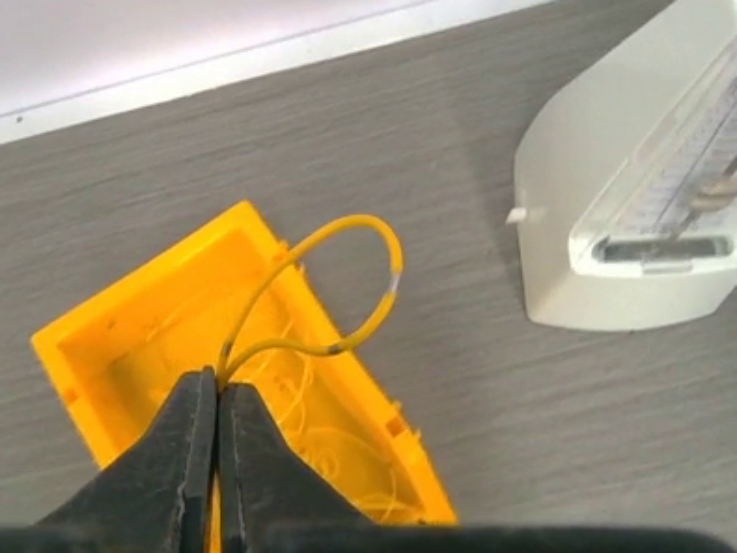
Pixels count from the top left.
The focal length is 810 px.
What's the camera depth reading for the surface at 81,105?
approx. 47.1 centimetres

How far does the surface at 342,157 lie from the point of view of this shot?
approx. 46.4 centimetres

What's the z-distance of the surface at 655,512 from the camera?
approx. 41.2 centimetres

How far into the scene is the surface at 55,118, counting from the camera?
approx. 46.9 centimetres

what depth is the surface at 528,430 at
approx. 42.2 centimetres

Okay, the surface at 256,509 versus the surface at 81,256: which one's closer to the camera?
the surface at 256,509

